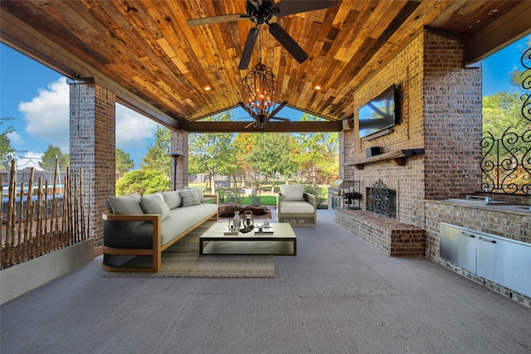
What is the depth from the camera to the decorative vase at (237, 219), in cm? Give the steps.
Opposite edges: (236, 211), (239, 230)
Physical size across the view ≈ 30.7 cm
Apparent size = √((239 - 236)² + (230 - 211)²) = 19 px
Focal length ≈ 230 px
Distance from the camera = focal length · physical size / apparent size = 230 · 30.7 / 19 = 371.6 cm
